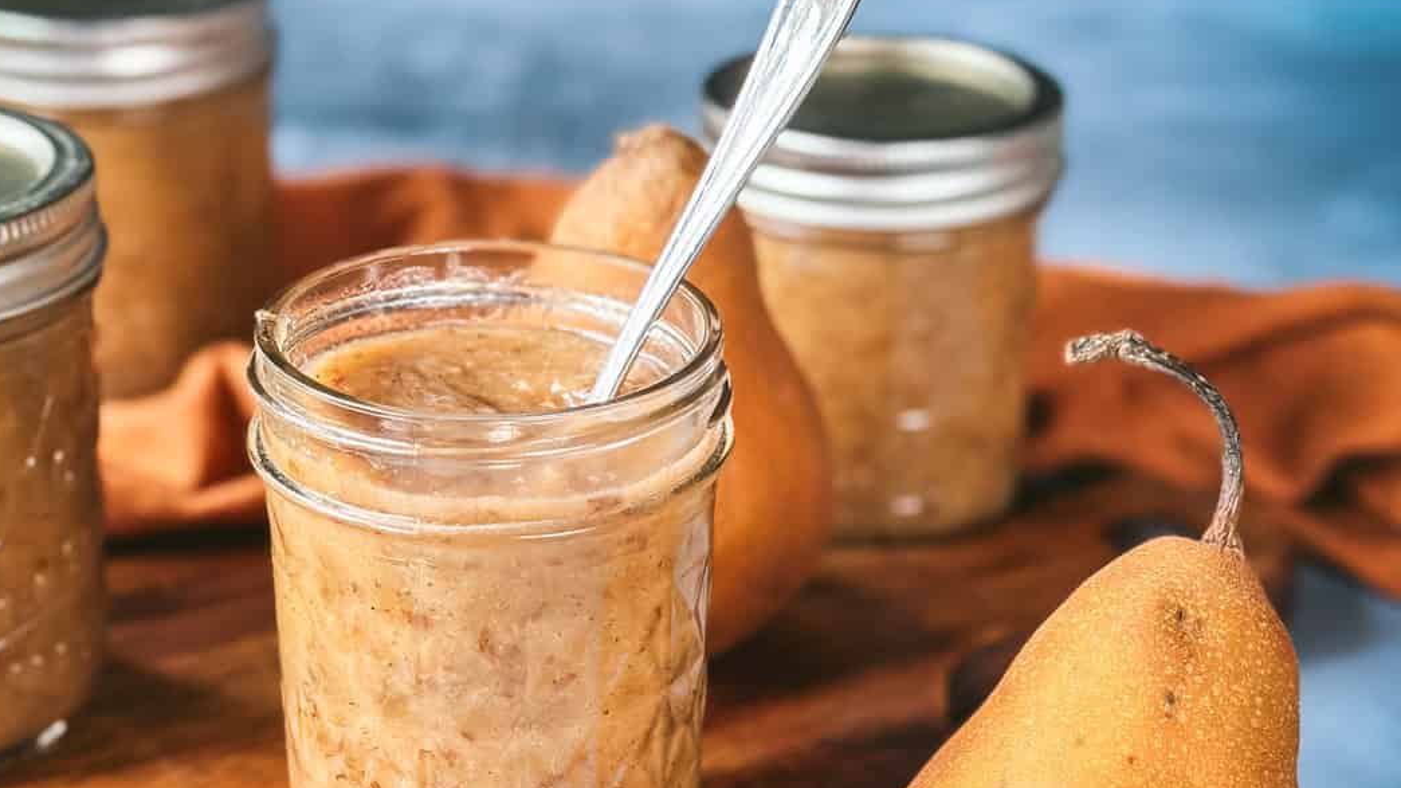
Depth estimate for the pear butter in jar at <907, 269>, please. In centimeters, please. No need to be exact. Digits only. 72
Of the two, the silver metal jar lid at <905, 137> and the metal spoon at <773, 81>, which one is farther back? silver metal jar lid
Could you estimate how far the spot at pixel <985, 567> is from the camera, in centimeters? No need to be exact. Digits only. 74
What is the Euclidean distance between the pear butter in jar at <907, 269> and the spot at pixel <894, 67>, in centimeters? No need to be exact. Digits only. 6
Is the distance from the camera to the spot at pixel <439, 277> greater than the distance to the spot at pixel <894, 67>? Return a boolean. false
